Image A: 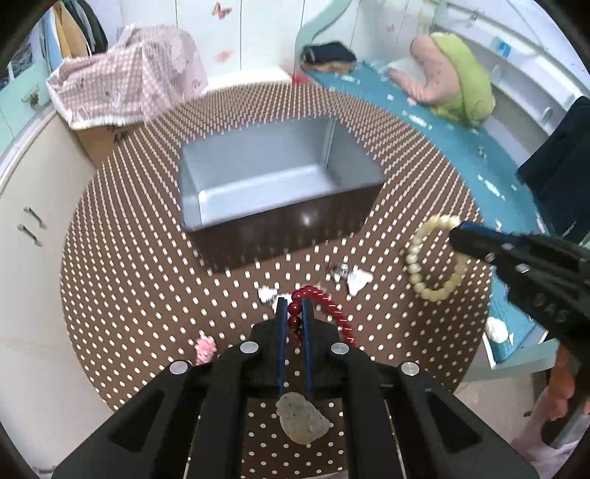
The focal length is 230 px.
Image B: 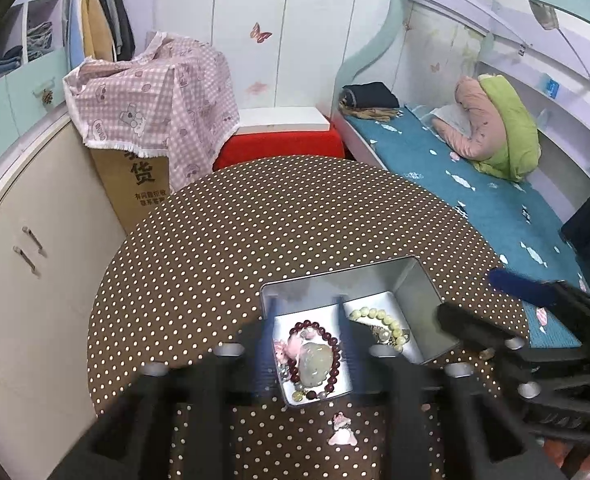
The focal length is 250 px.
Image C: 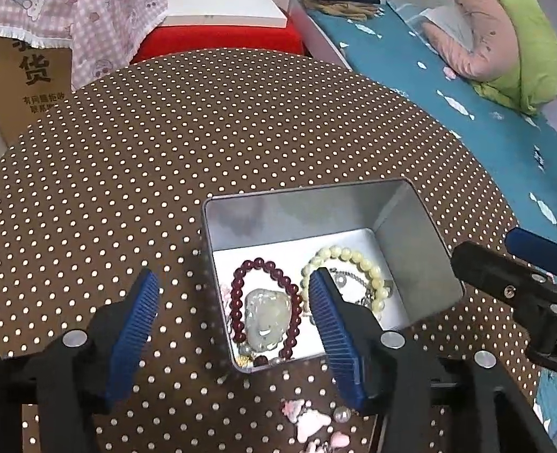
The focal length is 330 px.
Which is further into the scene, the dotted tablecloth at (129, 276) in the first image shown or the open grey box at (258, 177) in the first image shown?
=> the open grey box
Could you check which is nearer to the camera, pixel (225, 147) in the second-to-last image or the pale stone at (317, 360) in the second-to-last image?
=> the pale stone at (317, 360) in the second-to-last image
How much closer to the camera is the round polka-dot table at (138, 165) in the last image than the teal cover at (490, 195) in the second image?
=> 68.2 centimeters
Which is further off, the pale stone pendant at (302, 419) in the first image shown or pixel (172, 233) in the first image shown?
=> pixel (172, 233) in the first image shown
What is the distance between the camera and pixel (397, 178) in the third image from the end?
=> 25.3 centimeters
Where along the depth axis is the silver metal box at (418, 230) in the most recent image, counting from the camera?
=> 21.8 centimeters
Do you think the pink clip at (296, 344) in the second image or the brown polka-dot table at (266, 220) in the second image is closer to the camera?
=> the pink clip
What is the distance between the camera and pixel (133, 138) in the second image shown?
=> 69.2 centimeters
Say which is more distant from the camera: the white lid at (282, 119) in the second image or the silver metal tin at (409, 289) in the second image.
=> the white lid
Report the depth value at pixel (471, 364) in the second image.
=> 20.3 centimeters
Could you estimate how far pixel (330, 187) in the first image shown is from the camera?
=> 23.2 centimeters
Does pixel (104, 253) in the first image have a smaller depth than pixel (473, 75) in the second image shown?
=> yep
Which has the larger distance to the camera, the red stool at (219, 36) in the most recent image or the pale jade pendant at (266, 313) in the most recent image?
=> the red stool
